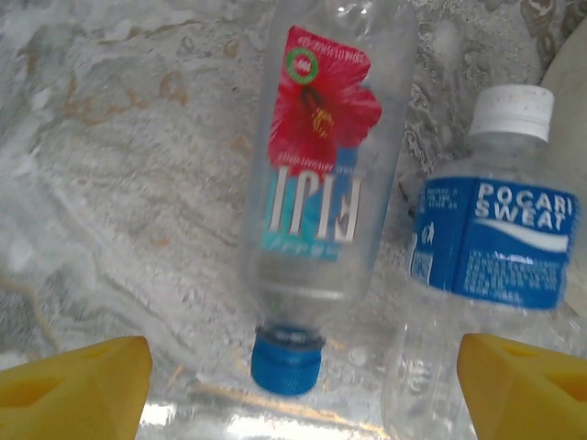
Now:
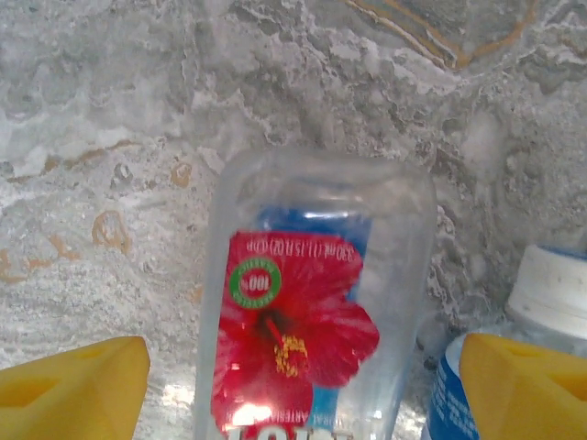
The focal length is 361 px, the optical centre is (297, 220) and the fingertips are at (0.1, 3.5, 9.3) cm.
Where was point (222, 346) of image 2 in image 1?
[278, 105]
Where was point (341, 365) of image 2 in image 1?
[356, 131]
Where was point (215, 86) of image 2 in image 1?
out of view
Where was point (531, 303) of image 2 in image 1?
[481, 122]
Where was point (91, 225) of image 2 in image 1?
[159, 82]
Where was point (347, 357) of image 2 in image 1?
[360, 126]
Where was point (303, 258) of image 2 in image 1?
[331, 57]
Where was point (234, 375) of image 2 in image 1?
[284, 128]
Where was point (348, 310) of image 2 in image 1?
[360, 94]
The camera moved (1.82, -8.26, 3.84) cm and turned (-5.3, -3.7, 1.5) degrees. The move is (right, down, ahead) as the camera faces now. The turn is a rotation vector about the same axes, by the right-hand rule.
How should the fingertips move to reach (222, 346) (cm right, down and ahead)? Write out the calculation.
Match in image 1: (278, 105)
Lens distortion: small
With the camera's turn undone = (278, 105) rotated by (5.3, 3.7, -1.5) degrees = (298, 67)
Shift in y = 67 - 346 = -279 px
Pixels from centre = 67 - 220 = -153 px
Depth = (focal length * move down - pixels from centre * move ahead) / shift = (361 * (-8.26) - (-153) * 3.84) / (-279) = (-2981.86 - (-587.52)) / (-279) = -2394.34 / (-279) = 8.6 cm
Right of the camera = (x - centre x) * depth / focal length = (222 - 297) * 8.6 / 361 = -1.8 cm
Down from the camera = (y - centre y) * depth / focal length = (346 - 220) * 8.6 / 361 = 3.0 cm
From the fingertips = (right, down, depth) - fingertips = (-1.8, 3.0, 8.6) - (0.1, 3.5, 9.3) = (-1.9, -0.5, -0.7) cm
Is that point where the fingertips would close? yes
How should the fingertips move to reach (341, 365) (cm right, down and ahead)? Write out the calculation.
Match in image 1: (356, 131)
Lens distortion: small
With the camera's turn undone = (356, 131) rotated by (5.3, 3.7, -1.5) degrees = (379, 91)
Shift in y = 91 - 365 = -274 px
Pixels from centre = 91 - 220 = -129 px
Depth = (focal length * move down - pixels from centre * move ahead) / shift = (361 * (-8.26) - (-129) * 3.84) / (-274) = (-2981.86 - (-495.36)) / (-274) = -2486.5 / (-274) = 9.1 cm
Right of the camera = (x - centre x) * depth / focal length = (341 - 297) * 9.1 / 361 = 1.1 cm
Down from the camera = (y - centre y) * depth / focal length = (365 - 220) * 9.1 / 361 = 3.7 cm
From the fingertips = (right, down, depth) - fingertips = (1.1, 3.7, 9.1) - (0.1, 3.5, 9.3) = (1.0, 0.2, -0.2) cm
Is that point where the fingertips would close? yes
